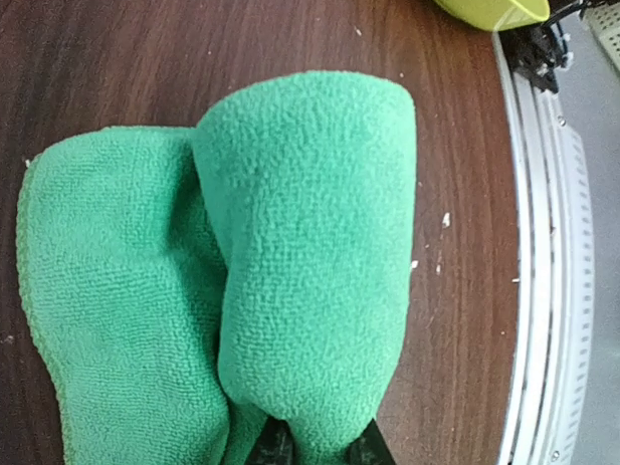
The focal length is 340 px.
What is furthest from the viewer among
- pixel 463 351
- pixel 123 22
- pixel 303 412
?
pixel 463 351

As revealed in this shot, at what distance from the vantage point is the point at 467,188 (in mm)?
165

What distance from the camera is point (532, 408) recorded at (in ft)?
0.58

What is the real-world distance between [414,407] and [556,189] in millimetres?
191

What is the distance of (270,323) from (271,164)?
0.03 meters

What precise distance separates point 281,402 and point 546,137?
26.2 centimetres

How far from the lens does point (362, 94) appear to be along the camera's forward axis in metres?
0.07

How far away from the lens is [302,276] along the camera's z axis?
0.224 feet

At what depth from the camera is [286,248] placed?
6.8cm

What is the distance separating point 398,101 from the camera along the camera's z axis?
2.96 inches

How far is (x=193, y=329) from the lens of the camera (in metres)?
0.08

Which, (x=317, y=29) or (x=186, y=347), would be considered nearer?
(x=186, y=347)

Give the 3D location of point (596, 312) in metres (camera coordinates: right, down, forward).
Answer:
(0.259, 0.070, 0.224)

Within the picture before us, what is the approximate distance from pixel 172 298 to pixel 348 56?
130 mm

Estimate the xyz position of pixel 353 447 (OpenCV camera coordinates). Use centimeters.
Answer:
(1.0, 4.9, 6.7)

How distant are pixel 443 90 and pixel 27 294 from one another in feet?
0.67

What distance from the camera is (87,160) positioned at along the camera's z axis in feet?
0.26

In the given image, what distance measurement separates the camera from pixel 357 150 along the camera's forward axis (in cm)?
7.0

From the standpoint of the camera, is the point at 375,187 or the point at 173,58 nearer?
the point at 375,187

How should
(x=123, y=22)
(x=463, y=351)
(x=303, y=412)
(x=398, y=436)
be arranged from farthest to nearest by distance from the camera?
1. (x=463, y=351)
2. (x=398, y=436)
3. (x=123, y=22)
4. (x=303, y=412)

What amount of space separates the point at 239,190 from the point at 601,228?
34.1 centimetres

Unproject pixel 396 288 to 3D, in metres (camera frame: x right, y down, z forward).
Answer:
(0.020, 0.013, 0.076)
